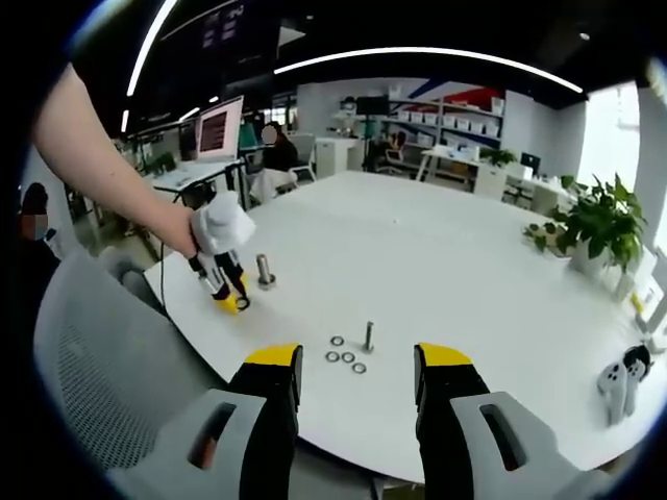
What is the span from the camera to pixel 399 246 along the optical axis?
0.537 m

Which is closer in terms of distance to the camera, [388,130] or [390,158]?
[390,158]

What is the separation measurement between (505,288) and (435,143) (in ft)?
17.034

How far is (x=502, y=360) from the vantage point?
0.249 m

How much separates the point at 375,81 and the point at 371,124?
187.9 centimetres

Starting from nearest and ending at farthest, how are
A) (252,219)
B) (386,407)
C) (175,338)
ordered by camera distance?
(386,407) < (175,338) < (252,219)

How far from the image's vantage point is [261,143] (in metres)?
1.904

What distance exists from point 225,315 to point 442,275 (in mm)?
433

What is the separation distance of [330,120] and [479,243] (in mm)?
6114

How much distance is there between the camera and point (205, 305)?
13.50 inches

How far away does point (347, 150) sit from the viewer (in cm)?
387.7

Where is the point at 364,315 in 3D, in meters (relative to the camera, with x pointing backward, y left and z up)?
(-0.351, -0.025, -0.109)

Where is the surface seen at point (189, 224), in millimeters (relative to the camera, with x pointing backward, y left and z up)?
(-241, 217, 33)

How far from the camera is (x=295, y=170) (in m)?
2.389

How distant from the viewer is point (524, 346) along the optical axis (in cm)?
26.3

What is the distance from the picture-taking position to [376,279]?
42.8 cm

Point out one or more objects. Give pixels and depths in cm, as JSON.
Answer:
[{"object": "stud", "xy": [264, 272], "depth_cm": 38.1}]

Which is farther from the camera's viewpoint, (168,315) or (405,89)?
(405,89)
